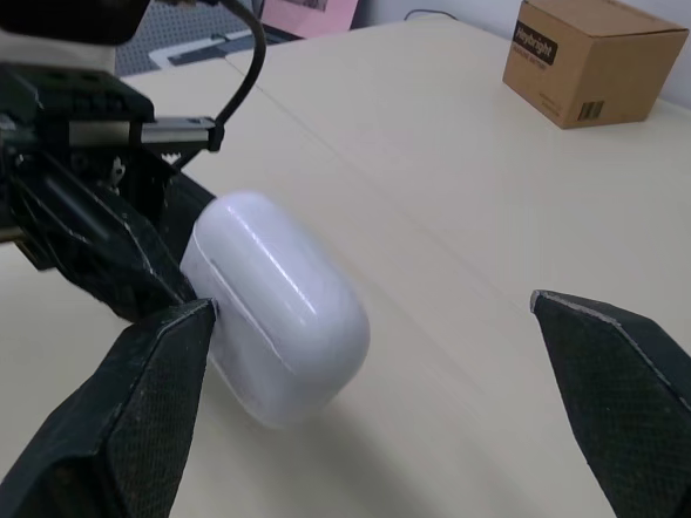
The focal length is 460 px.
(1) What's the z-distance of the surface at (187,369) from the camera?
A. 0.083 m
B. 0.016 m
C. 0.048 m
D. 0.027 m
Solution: A
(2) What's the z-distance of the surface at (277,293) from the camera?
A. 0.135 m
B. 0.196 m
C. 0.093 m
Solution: C
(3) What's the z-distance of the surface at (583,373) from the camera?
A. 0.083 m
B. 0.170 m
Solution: A
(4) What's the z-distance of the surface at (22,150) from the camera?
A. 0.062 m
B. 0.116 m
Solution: B
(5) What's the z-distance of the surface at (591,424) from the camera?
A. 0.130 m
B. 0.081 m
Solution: B
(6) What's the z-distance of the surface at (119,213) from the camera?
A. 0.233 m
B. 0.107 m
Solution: B
